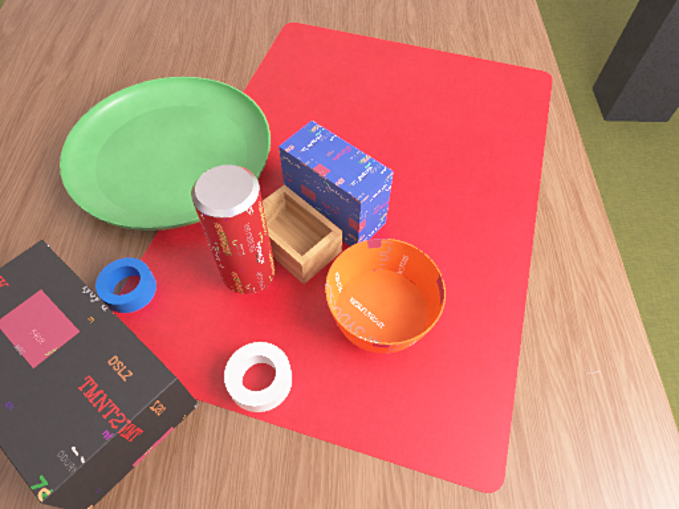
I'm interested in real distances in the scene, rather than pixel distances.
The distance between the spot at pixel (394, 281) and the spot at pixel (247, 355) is 16.0 cm.
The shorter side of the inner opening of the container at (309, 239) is 4.1 cm.
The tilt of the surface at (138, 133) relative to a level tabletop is 0°.
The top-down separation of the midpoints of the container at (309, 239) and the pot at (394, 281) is 11.5 cm.
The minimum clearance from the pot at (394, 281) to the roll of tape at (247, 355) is 5.3 cm.
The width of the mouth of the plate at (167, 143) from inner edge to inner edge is 22.8 cm.
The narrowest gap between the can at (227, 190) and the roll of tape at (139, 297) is 6.4 cm.
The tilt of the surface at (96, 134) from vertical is 66°.
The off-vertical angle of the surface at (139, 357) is 90°.
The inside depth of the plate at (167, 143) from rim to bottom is 2.1 cm.
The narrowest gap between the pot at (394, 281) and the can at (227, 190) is 5.8 cm.
